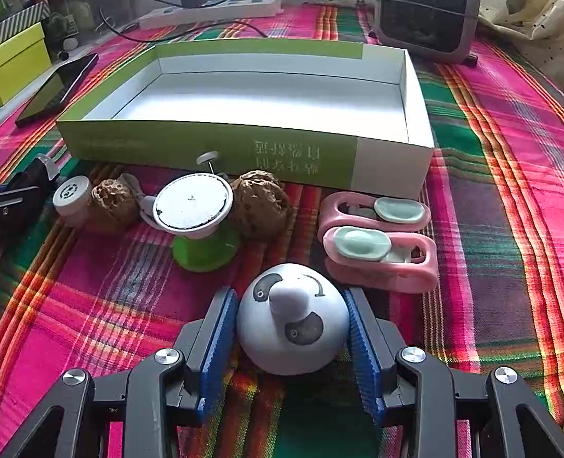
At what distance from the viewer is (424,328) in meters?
0.117

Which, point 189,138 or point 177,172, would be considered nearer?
point 189,138

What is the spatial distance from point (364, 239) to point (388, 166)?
1.89 inches

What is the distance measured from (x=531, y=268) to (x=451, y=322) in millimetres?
61

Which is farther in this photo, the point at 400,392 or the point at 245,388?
the point at 245,388

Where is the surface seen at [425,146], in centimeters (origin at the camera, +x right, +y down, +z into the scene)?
(6.6, -3.7, 13.4)

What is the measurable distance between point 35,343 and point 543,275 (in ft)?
0.847

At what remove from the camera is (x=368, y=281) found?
4.74 inches

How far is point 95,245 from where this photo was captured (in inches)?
5.99

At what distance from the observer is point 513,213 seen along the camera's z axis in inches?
6.00

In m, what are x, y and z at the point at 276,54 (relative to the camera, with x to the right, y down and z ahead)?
(-0.005, -0.152, 0.250)

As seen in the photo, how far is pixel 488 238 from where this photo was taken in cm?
14.3

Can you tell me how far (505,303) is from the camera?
11.9cm

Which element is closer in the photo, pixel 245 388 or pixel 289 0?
pixel 245 388

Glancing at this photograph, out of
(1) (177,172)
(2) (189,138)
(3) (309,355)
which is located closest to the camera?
(3) (309,355)

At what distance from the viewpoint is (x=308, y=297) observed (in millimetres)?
89

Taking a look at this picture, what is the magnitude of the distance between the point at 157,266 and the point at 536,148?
0.918ft

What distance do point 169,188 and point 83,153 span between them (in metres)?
0.119

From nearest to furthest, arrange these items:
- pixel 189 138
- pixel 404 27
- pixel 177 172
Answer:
pixel 189 138
pixel 177 172
pixel 404 27

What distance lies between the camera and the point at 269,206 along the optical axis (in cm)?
13.1

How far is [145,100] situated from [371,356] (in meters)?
0.269

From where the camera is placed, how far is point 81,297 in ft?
0.436

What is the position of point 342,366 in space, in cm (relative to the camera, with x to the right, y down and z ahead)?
(2.2, 5.1, 11.0)
